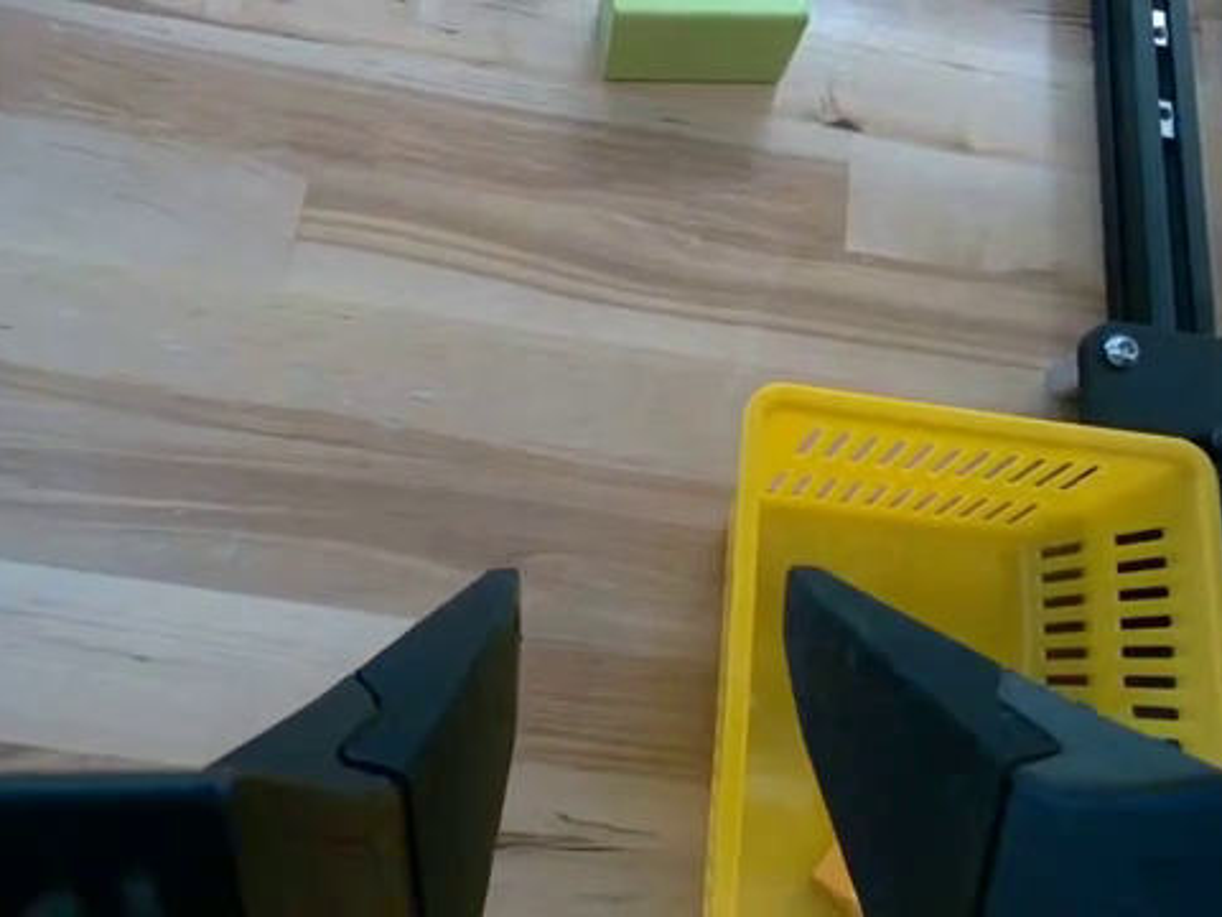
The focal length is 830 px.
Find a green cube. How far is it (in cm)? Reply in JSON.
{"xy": [673, 39], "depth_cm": 25.8}
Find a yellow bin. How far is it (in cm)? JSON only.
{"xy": [1022, 526], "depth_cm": 23.5}
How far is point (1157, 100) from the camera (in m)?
0.273
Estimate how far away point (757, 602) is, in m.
0.234
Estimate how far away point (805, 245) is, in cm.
26.7
